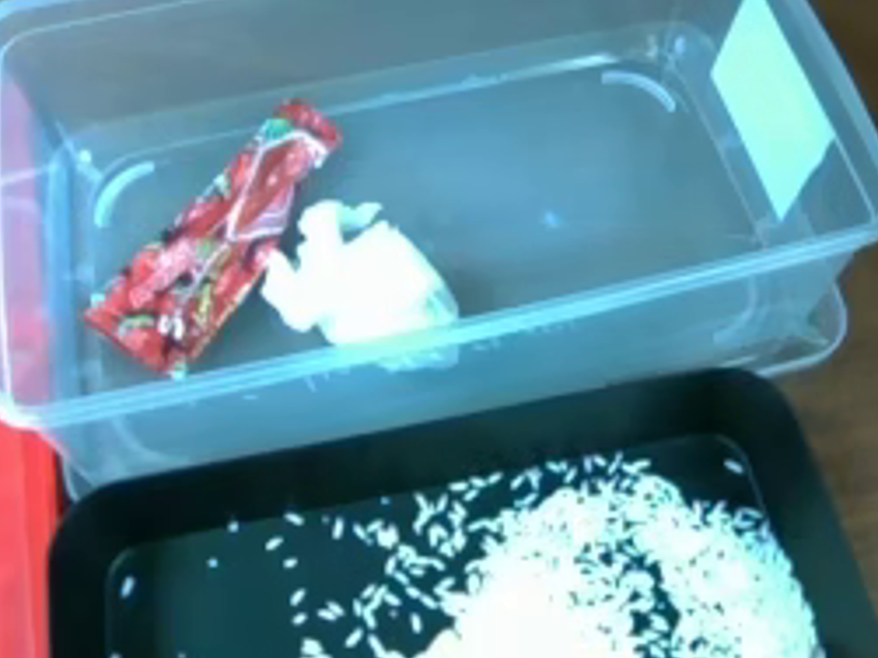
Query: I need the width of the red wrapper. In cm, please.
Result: ~4.2 cm
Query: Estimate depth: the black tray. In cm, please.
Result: ~39.9 cm
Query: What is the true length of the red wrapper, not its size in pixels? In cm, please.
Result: ~13.2 cm
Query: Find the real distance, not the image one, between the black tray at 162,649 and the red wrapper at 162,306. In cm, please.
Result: ~12.9 cm
